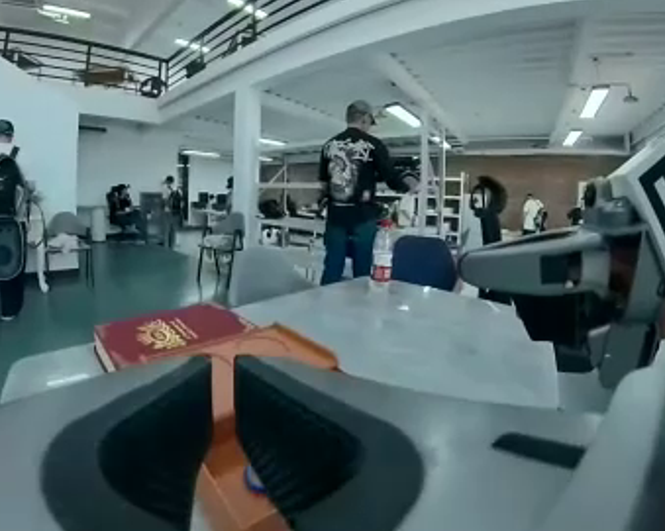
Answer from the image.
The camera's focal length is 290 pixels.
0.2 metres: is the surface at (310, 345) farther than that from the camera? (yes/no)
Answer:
Yes
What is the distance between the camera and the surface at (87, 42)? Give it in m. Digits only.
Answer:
2.76
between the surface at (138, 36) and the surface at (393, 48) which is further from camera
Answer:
surface at (138, 36)
